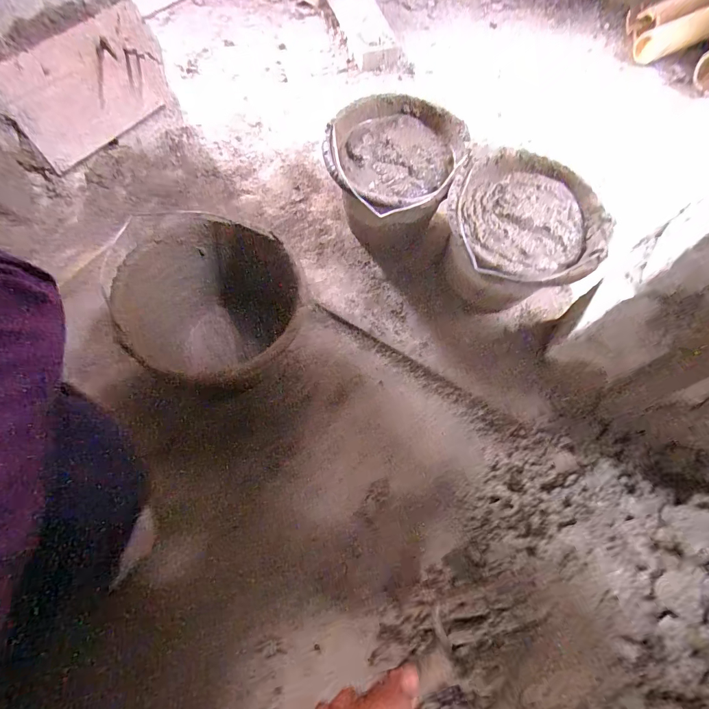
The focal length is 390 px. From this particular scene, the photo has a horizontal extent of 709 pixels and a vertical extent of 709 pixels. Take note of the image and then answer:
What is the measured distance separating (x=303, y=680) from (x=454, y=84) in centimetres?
115.0

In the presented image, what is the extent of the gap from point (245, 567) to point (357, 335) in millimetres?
376

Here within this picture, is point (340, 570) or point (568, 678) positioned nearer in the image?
point (568, 678)

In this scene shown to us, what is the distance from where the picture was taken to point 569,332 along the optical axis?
53.0cm

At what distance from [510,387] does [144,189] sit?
0.76m

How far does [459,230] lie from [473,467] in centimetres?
34.6

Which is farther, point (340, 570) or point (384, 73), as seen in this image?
point (384, 73)

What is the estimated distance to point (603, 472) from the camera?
54.7 cm

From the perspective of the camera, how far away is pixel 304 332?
2.120 feet

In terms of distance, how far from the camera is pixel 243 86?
0.86 meters

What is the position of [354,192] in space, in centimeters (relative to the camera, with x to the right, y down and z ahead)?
(-0.1, -23.7, 56.4)

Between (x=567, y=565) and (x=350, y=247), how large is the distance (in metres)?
0.58

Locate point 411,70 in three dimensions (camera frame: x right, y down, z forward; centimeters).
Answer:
(13.2, -65.7, 89.3)

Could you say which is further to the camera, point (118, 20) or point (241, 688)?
point (118, 20)

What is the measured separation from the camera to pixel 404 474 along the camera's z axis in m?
0.58

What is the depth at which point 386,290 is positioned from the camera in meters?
0.67

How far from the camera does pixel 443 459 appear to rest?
1.926 feet

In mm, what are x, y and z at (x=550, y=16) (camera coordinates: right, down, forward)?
(511, -881, 1005)

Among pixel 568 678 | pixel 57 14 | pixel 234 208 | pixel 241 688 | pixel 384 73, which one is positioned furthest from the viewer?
pixel 384 73

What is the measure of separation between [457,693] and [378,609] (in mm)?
118

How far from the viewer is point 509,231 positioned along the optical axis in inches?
22.57

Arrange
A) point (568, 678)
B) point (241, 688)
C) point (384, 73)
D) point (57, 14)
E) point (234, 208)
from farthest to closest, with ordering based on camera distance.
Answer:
point (384, 73)
point (234, 208)
point (57, 14)
point (241, 688)
point (568, 678)

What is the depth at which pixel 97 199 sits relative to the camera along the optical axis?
2.333 feet
